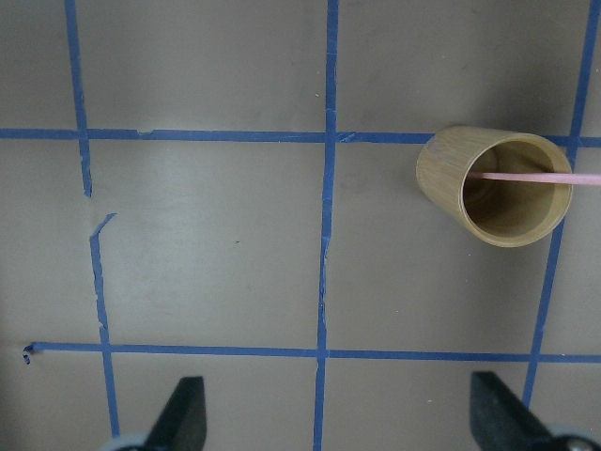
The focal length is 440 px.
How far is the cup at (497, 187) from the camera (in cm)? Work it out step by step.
True size ≈ 13.6 cm
Opposite edges: (416, 177), (570, 197)
Size in pixels = √((570 − 416)² + (197 − 177)²) = 155 px
Distance = focal length × true size ÷ size in pixels = 440 × 13.6 ÷ 155 = 38.6 cm
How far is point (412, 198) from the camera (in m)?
0.44
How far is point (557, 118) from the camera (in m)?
0.42
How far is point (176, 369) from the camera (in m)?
0.50
